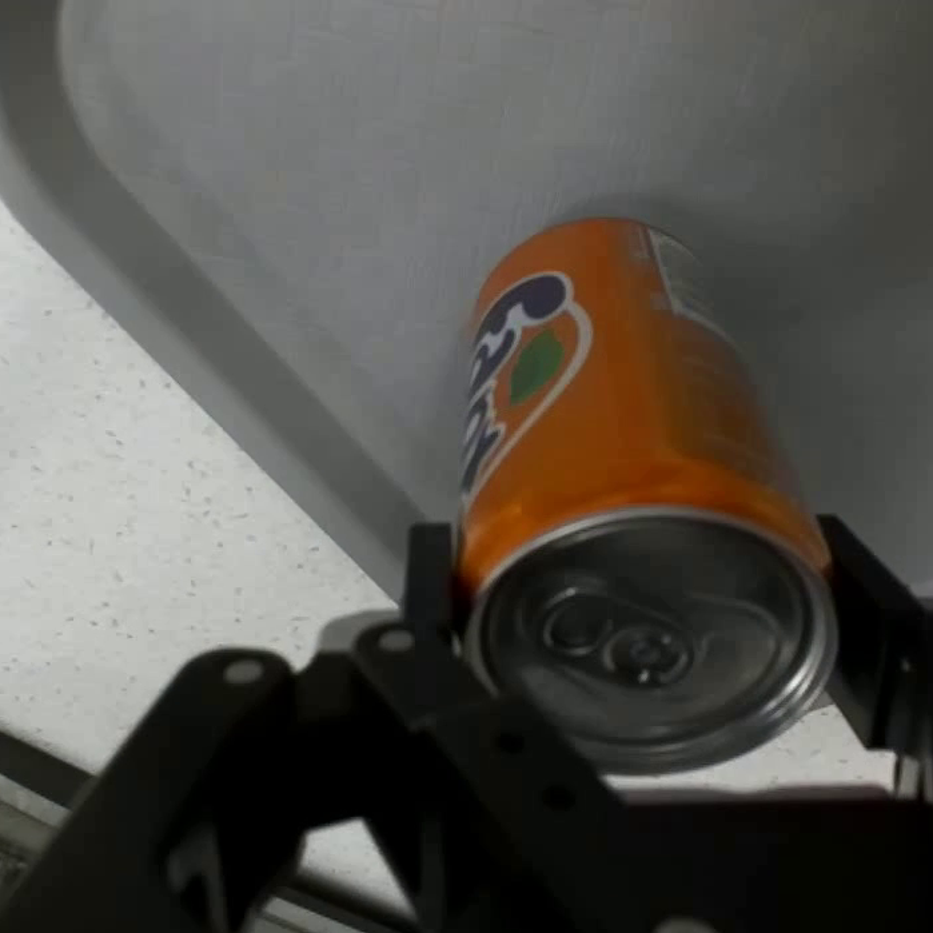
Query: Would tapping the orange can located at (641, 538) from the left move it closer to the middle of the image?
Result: no
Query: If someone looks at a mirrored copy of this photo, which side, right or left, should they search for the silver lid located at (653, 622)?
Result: left
